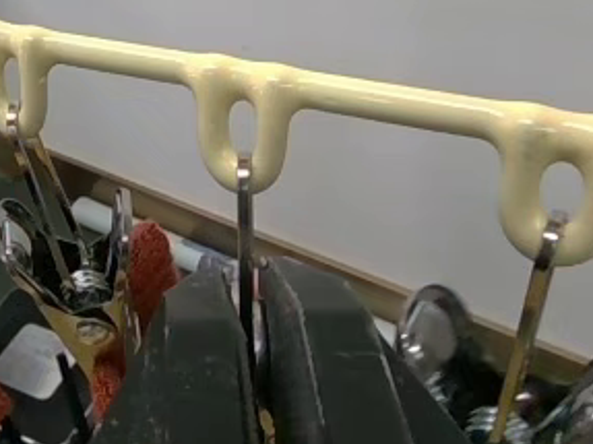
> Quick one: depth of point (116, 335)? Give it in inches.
5.7 in.
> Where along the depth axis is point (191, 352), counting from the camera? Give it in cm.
7.6 cm.
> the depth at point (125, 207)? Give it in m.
0.151 m.
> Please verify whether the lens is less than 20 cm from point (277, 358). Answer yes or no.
Yes.
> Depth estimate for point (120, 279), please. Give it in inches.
5.6 in.
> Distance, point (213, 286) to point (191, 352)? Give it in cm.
1.4 cm.
